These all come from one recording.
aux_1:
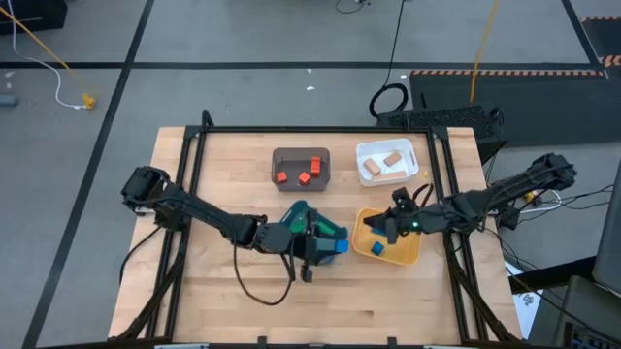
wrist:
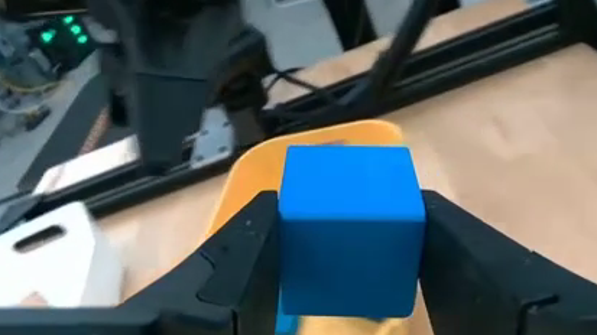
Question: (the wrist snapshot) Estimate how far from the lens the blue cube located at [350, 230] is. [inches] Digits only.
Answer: 3.8

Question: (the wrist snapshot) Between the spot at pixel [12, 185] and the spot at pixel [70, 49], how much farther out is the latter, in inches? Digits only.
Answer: 52.7

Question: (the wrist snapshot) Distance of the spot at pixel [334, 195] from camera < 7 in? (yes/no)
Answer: yes

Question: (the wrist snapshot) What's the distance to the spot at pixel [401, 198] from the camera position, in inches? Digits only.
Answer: 4.0

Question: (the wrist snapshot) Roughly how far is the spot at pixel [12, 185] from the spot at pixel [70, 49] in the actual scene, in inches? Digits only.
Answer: 71.0

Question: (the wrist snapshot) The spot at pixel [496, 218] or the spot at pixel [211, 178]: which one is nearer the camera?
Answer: spot at pixel [496, 218]

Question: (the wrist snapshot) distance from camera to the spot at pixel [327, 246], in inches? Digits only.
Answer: 3.9

